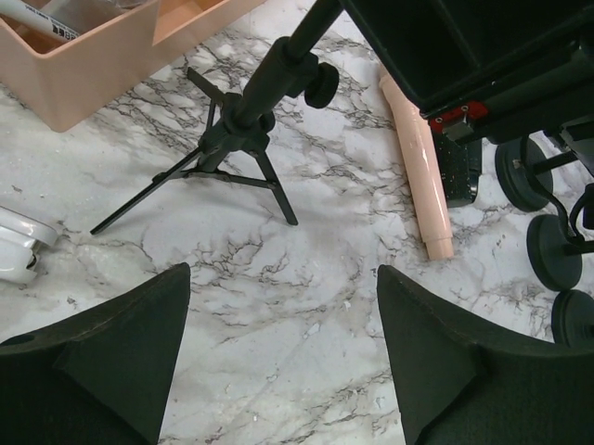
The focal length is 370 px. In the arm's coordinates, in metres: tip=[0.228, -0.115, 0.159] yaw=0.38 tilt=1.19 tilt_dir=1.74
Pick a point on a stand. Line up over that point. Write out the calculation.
Stand: at (290, 71)
Spot straight below the gripper: (198, 296)
Gap right in the picture ≈ -0.002 m
Gap up in the picture ≈ 0.090 m
Picture right, in the arm's axes = (cos(yaw), sin(yaw)) = (cos(0.38), sin(0.38)) = (0.929, 0.371)
Picture up, in the arm's axes = (-sin(yaw), cos(yaw)) = (-0.371, 0.929)
Move = gap right × picture right + gap up × picture up = -0.002 × (0.929, 0.371) + 0.090 × (-0.371, 0.929) = (-0.035, 0.083) m
New position = tip + move = (0.228, -0.115) + (-0.035, 0.083) = (0.193, -0.032) m
Length of the move = √((-0.035)² + 0.083²) = 0.090 m
Lined up already (within 0.02 m)? 0.090 ≥ 0.02, so no
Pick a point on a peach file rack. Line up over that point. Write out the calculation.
Peach file rack: at (65, 82)
Spot straight below the gripper: (198, 296)
Gap right in the picture ≈ -0.099 m
Gap up in the picture ≈ 0.115 m
Picture right, in the arm's axes = (cos(yaw), sin(yaw)) = (cos(0.38), sin(0.38)) = (0.929, 0.371)
Picture up, in the arm's axes = (-sin(yaw), cos(yaw)) = (-0.371, 0.929)
Move = gap right × picture right + gap up × picture up = -0.099 × (0.929, 0.371) + 0.115 × (-0.371, 0.929) = (-0.135, 0.070) m
New position = tip + move = (0.228, -0.115) + (-0.135, 0.070) = (0.093, -0.045) m
Length of the move = √((-0.135)² + 0.070²) = 0.152 m
Lined up already (within 0.02 m)? 0.152 ≥ 0.02, so no
